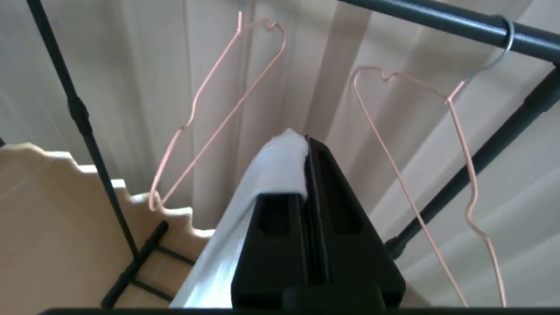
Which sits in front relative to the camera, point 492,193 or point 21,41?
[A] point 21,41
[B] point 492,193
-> B
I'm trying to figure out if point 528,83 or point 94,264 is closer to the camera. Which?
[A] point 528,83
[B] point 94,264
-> A
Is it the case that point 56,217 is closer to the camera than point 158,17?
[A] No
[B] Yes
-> A
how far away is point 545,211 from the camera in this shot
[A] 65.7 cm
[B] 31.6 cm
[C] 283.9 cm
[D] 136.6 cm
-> A
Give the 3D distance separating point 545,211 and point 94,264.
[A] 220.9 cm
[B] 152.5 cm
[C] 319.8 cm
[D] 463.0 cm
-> B
